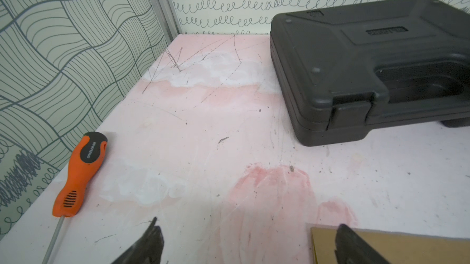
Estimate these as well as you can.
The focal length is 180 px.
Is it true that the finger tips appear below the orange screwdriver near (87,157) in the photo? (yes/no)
Yes.
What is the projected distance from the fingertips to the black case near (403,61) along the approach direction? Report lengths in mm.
120 mm.
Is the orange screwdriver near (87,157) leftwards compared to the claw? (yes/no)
Yes.
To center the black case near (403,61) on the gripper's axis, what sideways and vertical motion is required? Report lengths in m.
0.15 m to the right, 0.07 m up.
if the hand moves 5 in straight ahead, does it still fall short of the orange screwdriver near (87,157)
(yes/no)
No.
